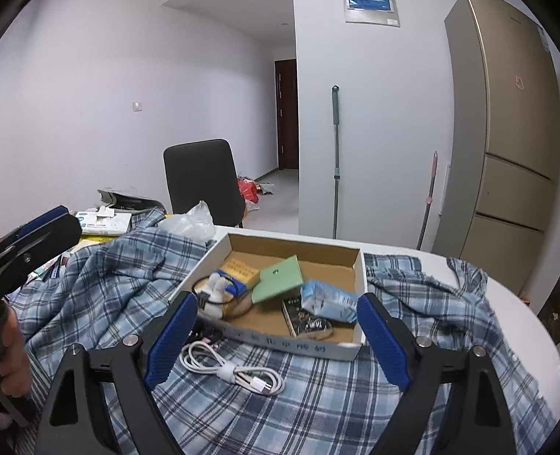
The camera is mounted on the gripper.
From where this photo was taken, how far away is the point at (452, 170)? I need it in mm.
approximately 966 millimetres
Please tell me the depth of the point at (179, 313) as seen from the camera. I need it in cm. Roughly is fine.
approximately 9 centimetres
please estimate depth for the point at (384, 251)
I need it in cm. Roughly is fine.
approximately 43 centimetres
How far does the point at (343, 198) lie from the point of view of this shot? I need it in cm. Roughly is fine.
approximately 137 centimetres
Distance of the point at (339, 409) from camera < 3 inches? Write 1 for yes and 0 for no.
0
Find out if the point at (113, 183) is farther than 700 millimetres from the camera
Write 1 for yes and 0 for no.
1
